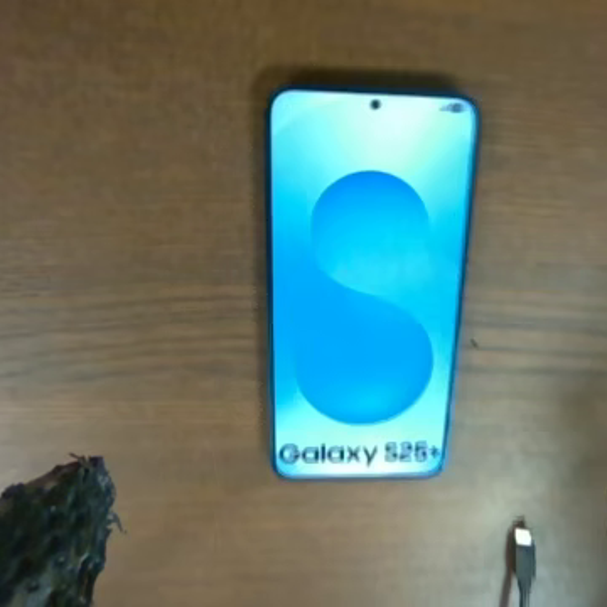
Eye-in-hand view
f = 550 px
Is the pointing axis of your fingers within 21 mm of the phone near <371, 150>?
No
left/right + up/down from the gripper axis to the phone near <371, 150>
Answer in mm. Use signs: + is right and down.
(-1, -36)
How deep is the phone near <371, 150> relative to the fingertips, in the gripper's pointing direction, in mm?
127
